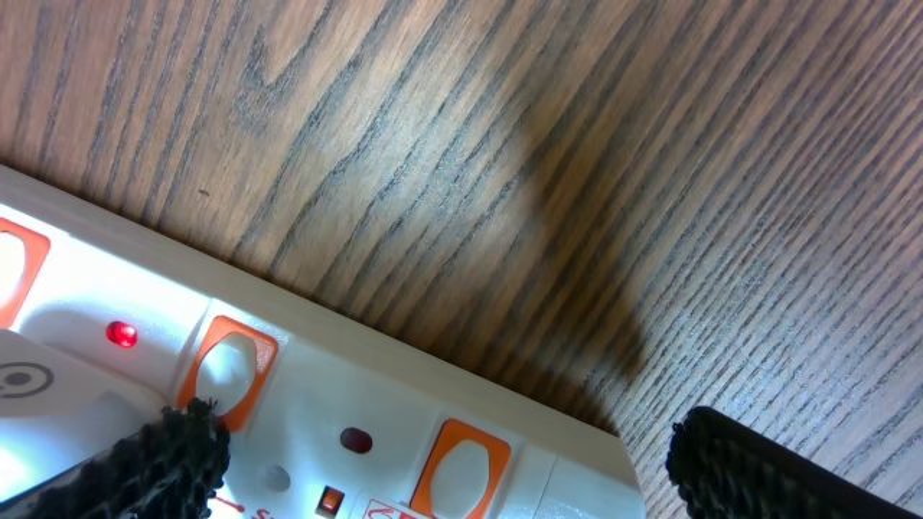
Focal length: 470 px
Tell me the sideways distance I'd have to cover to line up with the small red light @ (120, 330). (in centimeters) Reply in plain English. Approximately 7 cm to the left.
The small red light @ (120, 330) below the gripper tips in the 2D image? No.
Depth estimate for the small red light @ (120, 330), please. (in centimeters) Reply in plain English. Roughly 10 cm.
